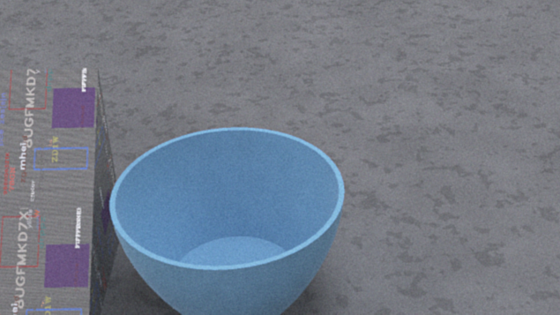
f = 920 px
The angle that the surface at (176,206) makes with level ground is 66°.
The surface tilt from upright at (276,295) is 21°.
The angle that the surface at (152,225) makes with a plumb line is 24°.
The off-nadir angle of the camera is 55°.
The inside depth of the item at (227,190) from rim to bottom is 0.072 meters.
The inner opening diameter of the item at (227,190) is 0.139 meters.
